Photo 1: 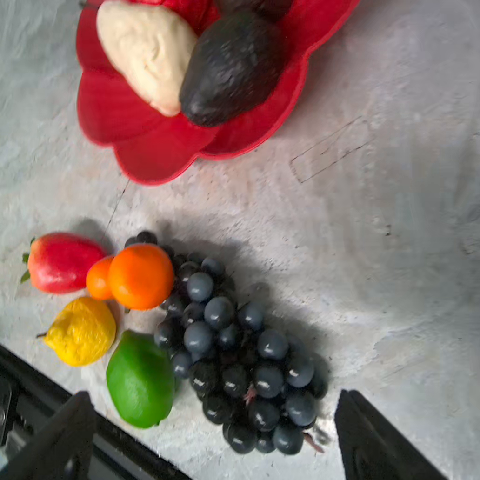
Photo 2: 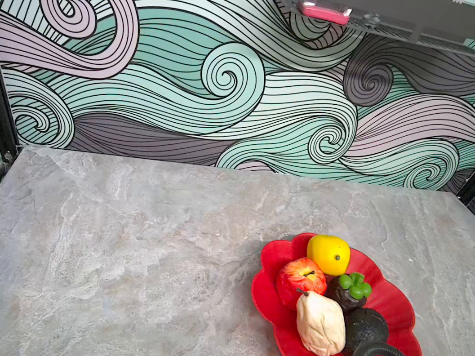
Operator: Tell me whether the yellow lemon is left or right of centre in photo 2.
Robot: Right
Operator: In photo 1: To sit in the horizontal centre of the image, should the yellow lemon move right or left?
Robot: Right
